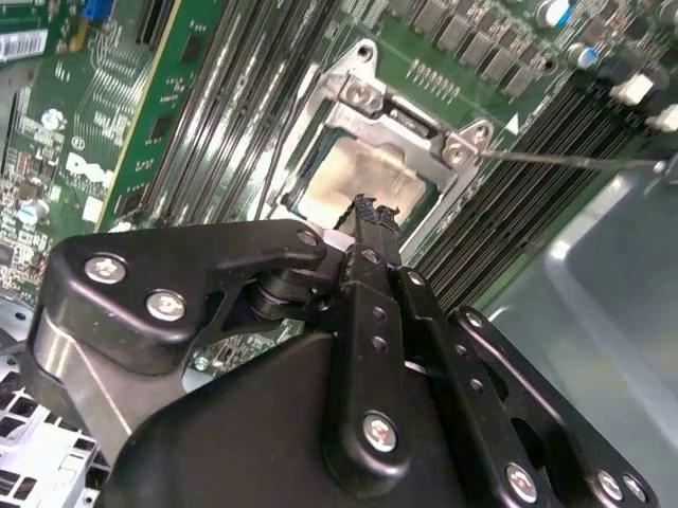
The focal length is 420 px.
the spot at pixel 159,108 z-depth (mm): 141
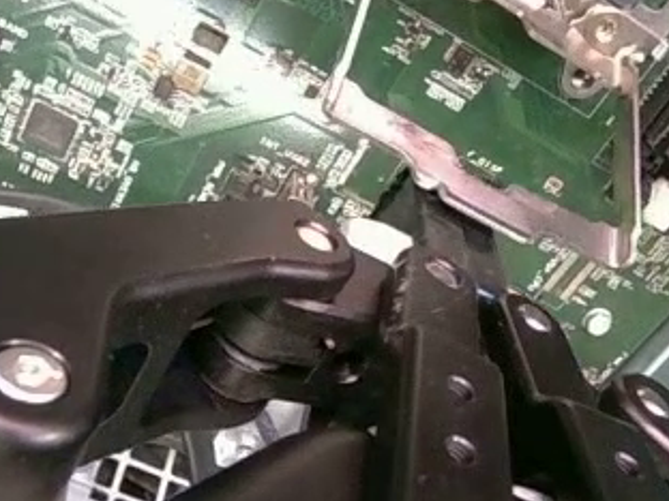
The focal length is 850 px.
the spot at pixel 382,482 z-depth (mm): 76
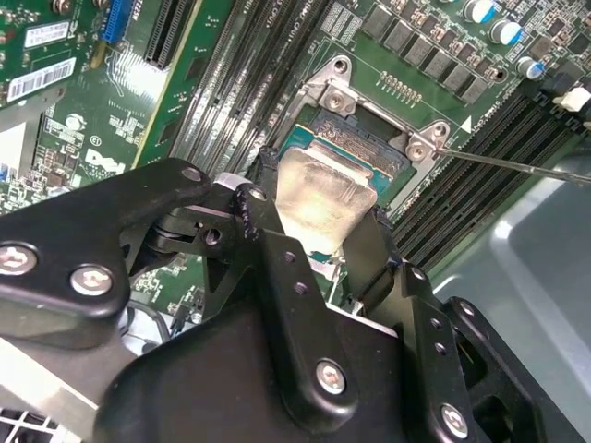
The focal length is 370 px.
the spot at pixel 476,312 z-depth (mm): 114
